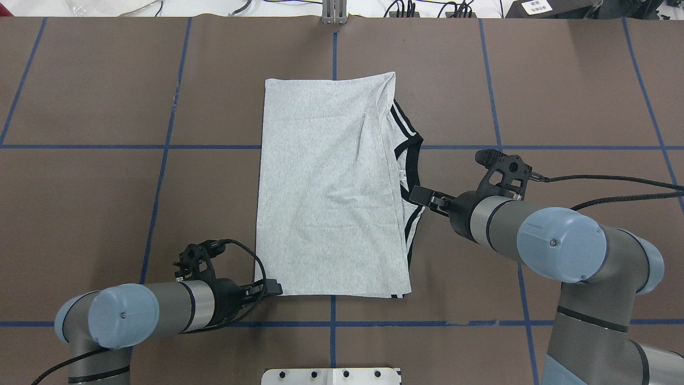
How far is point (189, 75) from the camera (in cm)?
96.8
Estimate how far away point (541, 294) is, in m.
0.787
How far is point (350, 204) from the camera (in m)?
0.838
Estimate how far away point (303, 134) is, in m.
0.903
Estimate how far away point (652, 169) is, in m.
0.893
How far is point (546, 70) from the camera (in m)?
0.984
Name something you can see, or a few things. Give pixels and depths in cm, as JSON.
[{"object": "grey cartoon print t-shirt", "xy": [336, 219], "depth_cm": 82.7}, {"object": "aluminium frame post", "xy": [333, 12], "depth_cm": 99.2}]
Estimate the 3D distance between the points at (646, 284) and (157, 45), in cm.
113.5
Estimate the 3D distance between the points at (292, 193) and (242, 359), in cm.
34.9
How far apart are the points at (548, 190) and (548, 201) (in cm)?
2.5
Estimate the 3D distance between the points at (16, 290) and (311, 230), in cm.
61.4
